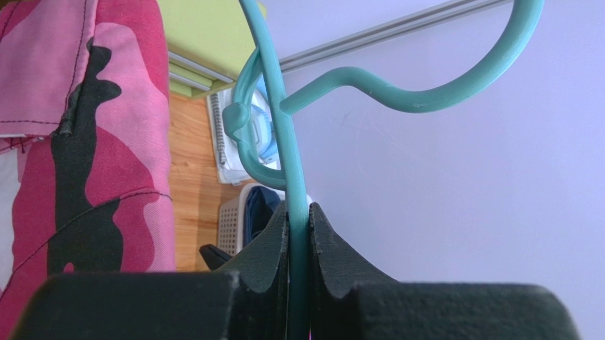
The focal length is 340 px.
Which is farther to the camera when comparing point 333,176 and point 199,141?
point 333,176

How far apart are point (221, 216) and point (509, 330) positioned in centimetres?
73.9

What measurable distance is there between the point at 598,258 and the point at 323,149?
0.583 meters

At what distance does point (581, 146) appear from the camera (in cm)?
59.9

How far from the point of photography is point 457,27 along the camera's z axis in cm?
73.4

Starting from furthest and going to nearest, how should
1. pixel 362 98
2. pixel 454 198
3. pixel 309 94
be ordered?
1. pixel 362 98
2. pixel 454 198
3. pixel 309 94

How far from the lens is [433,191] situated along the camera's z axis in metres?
0.724

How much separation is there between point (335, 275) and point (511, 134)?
2.341 feet

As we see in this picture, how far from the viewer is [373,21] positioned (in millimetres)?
801

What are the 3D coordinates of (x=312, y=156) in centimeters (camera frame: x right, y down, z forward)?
(2.6, -3.6, 90.7)

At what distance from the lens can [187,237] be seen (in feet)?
2.216

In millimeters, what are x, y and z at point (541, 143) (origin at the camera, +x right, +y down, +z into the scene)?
(443, -50, 631)

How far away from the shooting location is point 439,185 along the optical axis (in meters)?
0.719

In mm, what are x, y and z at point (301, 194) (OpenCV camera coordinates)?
(0, 9, 122)

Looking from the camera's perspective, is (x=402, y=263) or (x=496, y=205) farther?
(x=402, y=263)

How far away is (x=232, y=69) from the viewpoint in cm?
57.9

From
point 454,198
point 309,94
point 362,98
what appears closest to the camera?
point 309,94

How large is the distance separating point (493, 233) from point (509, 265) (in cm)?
6.1

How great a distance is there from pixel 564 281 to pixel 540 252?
56mm

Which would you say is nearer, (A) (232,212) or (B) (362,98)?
(A) (232,212)

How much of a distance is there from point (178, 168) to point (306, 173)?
0.347m

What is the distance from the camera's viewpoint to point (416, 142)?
760mm

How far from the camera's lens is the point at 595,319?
55.4 cm
